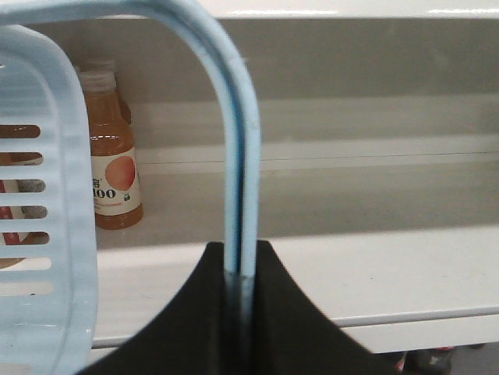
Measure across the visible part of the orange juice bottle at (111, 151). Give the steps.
True span ≈ 20.8 cm
Edges: (103, 71), (120, 228)
Span in pixels = sqrt((120 - 103)^2 + (228 - 71)^2) = 158 px
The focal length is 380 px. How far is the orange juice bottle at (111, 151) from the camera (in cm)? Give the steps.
Depth = focal length * true span / span in pixels = 380 * 20.8 / 158 = 50.0 cm
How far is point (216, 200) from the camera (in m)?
0.578
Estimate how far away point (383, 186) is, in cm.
60.9
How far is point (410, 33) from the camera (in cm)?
57.7
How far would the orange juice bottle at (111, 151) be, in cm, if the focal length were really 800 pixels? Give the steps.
Depth = focal length * true span / span in pixels = 800 * 20.8 / 158 = 105.3 cm
